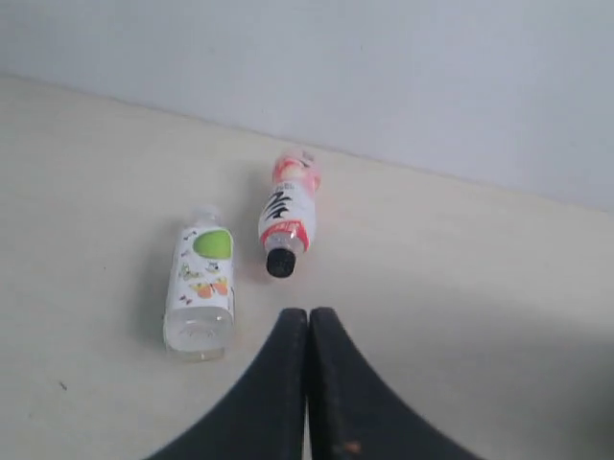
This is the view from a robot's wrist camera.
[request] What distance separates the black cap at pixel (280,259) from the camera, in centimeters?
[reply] 49.6 cm.
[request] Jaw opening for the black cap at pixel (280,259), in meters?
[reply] 0.029 m.
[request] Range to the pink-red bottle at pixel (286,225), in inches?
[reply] 20.2 in.
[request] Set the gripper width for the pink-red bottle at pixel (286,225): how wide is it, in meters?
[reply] 0.061 m.
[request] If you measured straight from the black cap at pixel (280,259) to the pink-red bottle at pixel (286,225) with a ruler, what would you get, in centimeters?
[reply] 3.9 cm.
